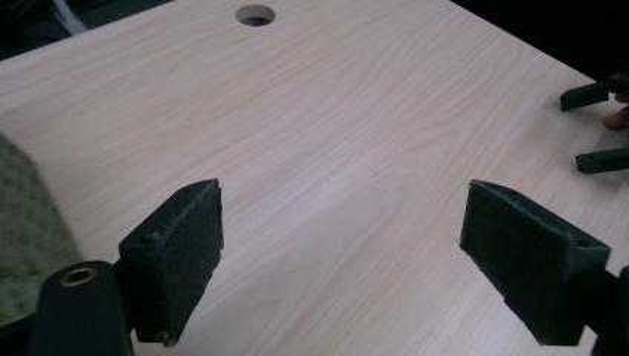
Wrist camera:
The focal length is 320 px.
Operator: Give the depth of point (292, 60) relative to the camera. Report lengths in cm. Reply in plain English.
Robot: Point (292, 60) is at a depth of 36.4 cm.
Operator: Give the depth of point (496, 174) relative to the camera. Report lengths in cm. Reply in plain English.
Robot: Point (496, 174) is at a depth of 30.4 cm.
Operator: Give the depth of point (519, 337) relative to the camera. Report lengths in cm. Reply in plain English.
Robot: Point (519, 337) is at a depth of 22.8 cm.
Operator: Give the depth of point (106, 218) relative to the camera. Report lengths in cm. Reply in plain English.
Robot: Point (106, 218) is at a depth of 24.6 cm.
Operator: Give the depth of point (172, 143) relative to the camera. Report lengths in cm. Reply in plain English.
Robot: Point (172, 143) is at a depth of 29.0 cm.
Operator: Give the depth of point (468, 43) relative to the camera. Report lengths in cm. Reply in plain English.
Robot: Point (468, 43) is at a depth of 41.2 cm.
